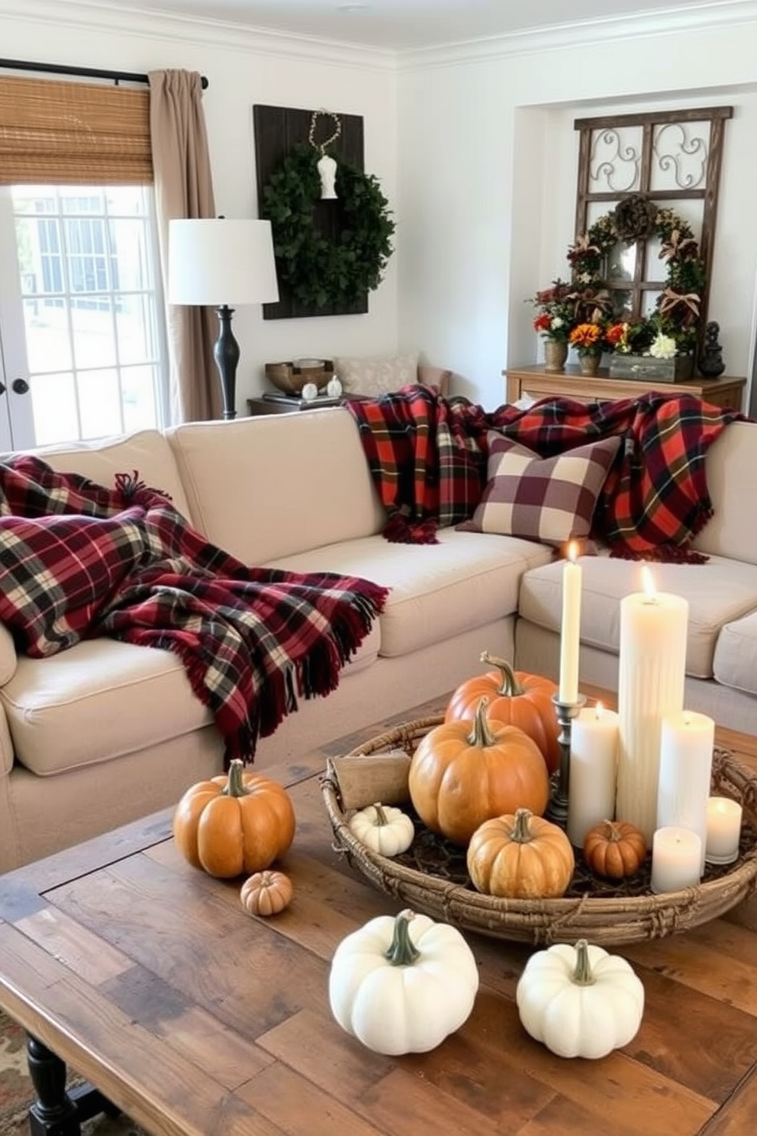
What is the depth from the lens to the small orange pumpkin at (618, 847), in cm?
140.0
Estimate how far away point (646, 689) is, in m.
1.380
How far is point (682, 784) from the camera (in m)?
1.346
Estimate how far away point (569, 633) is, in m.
1.421
